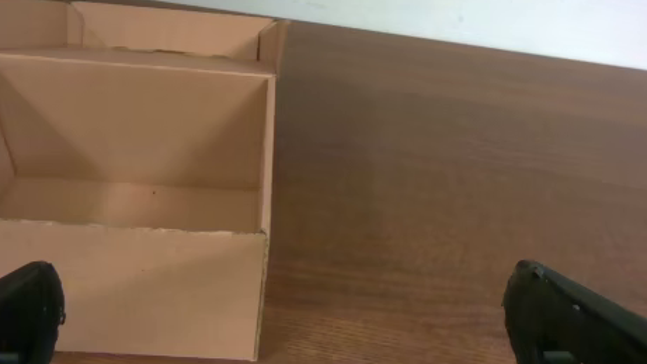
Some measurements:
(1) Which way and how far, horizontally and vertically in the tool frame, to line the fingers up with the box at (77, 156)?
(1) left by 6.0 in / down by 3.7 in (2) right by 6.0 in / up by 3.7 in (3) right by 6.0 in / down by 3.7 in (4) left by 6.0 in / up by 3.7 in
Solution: 1
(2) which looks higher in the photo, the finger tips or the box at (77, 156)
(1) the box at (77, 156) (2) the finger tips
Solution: 1
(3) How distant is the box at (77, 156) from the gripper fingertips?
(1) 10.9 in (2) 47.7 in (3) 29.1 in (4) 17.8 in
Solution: 1
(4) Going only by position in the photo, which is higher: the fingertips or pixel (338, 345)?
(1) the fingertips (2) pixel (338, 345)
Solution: 1
